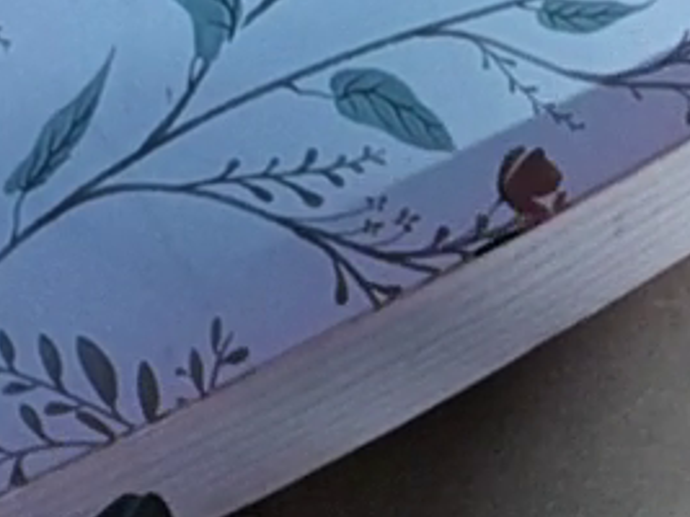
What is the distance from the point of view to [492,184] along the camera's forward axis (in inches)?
5.80

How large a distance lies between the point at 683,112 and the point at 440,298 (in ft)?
0.194

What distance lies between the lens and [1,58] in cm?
14.0

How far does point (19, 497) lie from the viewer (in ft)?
0.438

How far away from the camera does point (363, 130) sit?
0.478 ft

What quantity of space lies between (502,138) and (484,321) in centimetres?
3.3

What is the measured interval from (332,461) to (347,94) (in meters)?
0.060

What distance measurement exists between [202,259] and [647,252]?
0.236 feet

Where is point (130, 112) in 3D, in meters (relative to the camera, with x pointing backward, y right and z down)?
(-0.142, -0.036, -0.023)

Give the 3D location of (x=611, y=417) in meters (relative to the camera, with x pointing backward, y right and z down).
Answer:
(-0.146, 0.045, 0.028)

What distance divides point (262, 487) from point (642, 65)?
0.098 meters

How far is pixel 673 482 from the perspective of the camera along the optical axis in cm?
14.6

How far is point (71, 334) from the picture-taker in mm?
139

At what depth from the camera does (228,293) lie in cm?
14.2

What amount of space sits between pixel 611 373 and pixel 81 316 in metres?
0.088

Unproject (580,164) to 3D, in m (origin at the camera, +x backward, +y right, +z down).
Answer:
(-0.149, 0.041, -0.016)

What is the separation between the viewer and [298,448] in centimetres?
13.3

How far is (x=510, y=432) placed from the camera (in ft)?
0.473
